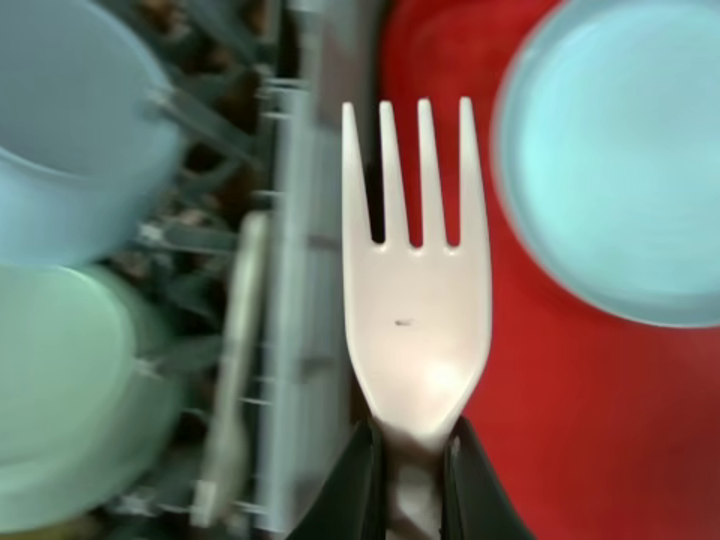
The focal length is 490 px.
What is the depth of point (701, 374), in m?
0.259
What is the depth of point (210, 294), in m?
0.265
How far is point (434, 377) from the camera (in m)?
0.086
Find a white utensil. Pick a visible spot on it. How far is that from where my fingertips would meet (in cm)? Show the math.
Where the fingertips would meet: pixel (414, 443), depth ≈ 9.5 cm
White utensil: pixel (416, 287), depth ≈ 8.5 cm
Ahead = object depth − fingertip depth = 8.5 − 9.5 = -1.0 cm
Right of the fingertips ≈ 0.0 cm
Down from the fingertips ≈ -3.1 cm
Distance = √(ahead² + right² + down²) = √((-1.0)² + 0.0² + (-3.1)²) = 3.3 cm
